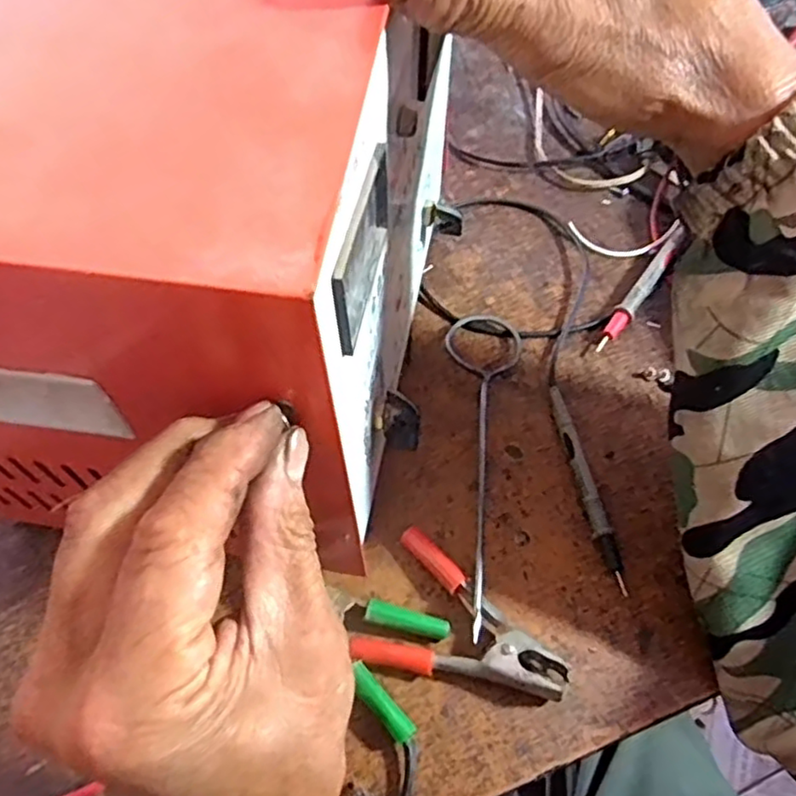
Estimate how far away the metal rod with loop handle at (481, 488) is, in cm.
36.7
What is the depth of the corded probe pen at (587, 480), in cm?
36.5
